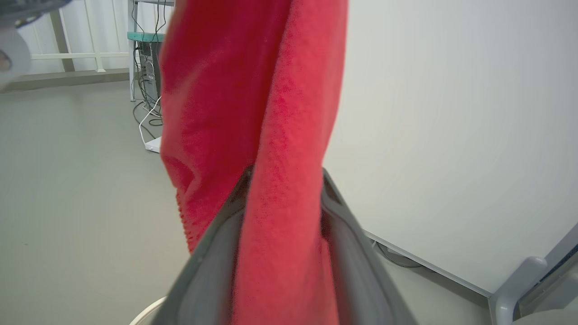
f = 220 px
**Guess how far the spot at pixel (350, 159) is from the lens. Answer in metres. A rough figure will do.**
That's 0.67 m.

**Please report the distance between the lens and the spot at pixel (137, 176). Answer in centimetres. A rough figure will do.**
Maybe 94 cm.

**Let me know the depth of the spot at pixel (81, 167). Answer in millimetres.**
939 mm.

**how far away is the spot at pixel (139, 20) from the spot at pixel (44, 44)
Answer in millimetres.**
About 763 mm.

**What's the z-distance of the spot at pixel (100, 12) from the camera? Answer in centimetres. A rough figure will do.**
The spot at pixel (100, 12) sits about 159 cm away.

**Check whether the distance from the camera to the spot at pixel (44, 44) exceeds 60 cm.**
yes

